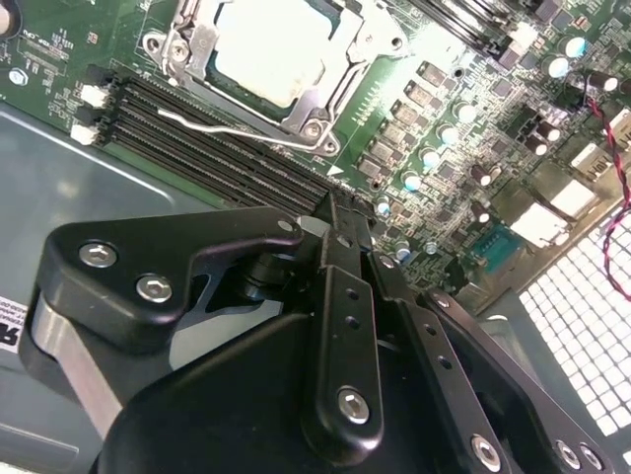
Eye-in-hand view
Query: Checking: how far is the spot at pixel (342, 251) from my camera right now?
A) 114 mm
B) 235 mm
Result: A
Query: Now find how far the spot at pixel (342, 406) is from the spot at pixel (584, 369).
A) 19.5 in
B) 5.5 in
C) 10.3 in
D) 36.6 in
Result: B
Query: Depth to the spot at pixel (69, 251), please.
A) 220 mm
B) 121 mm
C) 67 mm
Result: C
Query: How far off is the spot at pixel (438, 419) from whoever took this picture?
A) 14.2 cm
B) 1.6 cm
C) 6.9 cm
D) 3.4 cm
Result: C
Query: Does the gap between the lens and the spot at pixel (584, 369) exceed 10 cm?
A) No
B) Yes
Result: B
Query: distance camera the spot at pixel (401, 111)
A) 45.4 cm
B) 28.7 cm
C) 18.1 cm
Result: C
